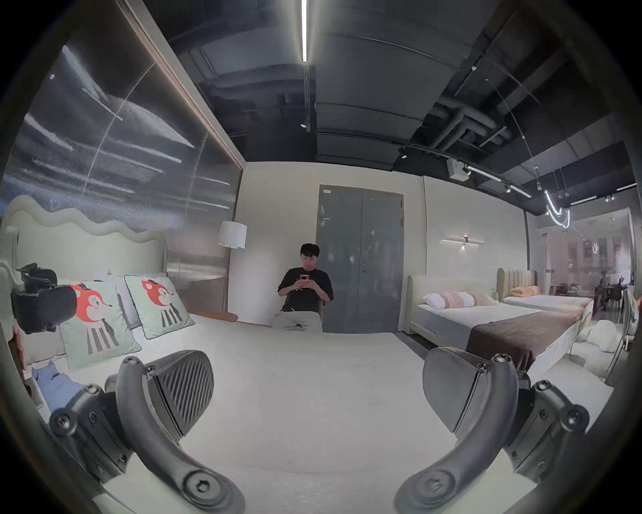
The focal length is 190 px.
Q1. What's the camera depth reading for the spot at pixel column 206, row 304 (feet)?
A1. 7.3 ft

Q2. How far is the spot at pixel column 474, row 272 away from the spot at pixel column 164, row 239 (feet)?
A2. 15.6 ft

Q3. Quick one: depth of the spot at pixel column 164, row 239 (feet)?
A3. 4.4 ft

